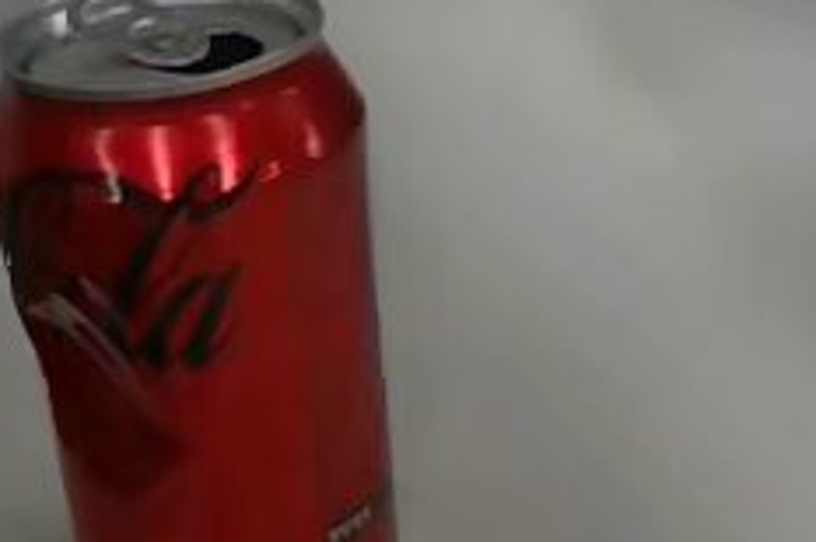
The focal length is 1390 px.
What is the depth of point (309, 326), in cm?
22.9
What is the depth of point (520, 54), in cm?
54.7
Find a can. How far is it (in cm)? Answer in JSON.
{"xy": [180, 218], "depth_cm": 20.9}
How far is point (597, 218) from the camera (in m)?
0.428
